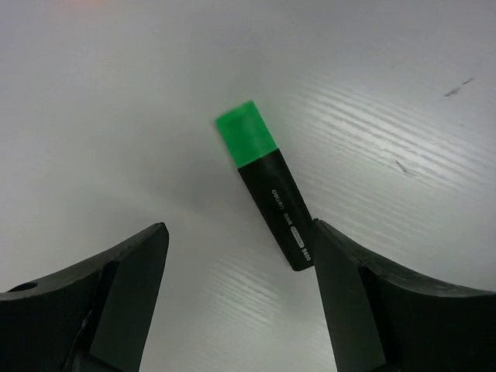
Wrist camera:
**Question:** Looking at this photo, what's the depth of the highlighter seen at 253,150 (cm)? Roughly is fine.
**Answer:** 18 cm

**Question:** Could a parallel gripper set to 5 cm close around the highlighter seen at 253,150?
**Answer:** yes

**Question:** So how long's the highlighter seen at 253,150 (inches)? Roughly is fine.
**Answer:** 4 in

